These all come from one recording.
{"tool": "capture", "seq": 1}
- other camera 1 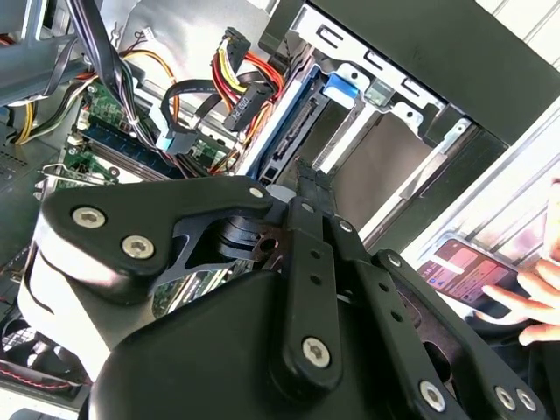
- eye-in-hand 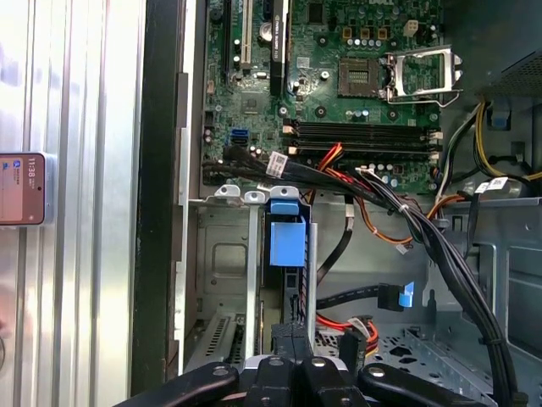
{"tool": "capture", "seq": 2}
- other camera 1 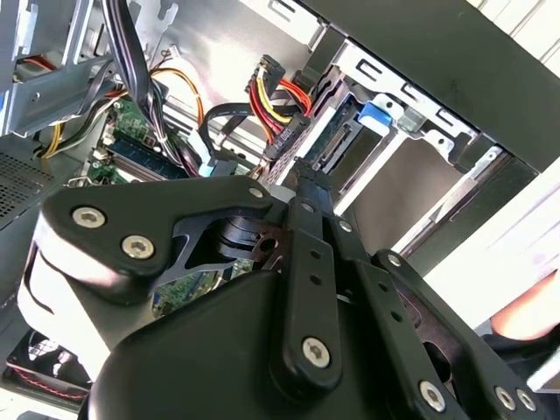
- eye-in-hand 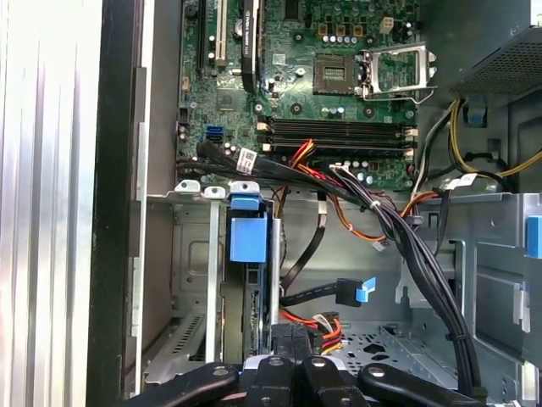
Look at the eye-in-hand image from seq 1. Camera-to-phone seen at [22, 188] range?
About 13.6 inches.
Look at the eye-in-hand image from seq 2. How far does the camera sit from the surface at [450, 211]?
About 10.8 inches.
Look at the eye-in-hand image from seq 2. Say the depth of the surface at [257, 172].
About 10.8 inches.
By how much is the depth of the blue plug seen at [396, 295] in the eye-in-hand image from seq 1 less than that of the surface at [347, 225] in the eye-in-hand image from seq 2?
6.3 inches.
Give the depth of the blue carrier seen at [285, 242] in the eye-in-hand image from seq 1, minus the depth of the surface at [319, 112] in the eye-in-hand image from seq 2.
-5.6 inches.
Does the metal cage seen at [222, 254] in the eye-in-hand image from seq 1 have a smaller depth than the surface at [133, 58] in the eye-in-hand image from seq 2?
No.
